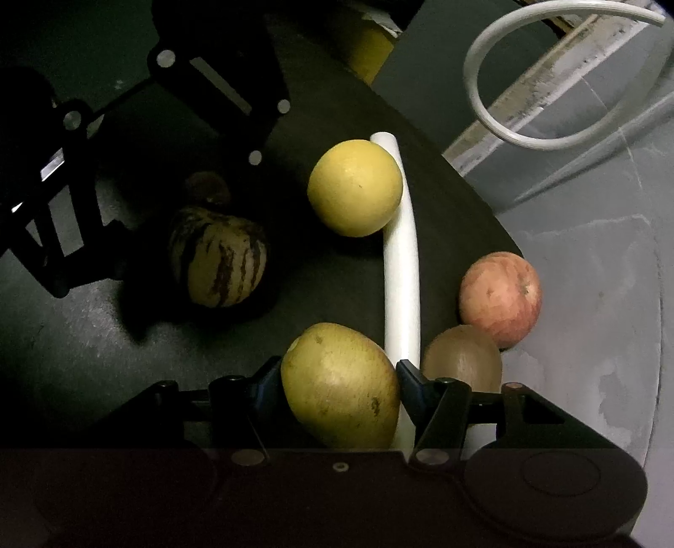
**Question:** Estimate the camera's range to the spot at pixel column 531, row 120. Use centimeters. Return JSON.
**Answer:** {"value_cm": 37.0}

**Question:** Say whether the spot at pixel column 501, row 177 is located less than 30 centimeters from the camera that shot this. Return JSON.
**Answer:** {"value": false}

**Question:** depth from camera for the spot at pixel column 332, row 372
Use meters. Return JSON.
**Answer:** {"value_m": 0.119}

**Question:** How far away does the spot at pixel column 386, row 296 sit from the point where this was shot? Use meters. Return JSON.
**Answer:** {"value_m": 0.191}

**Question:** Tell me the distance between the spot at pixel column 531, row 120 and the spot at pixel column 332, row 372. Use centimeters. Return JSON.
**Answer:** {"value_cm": 48.9}

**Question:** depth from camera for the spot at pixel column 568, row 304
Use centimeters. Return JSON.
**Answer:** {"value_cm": 18.7}

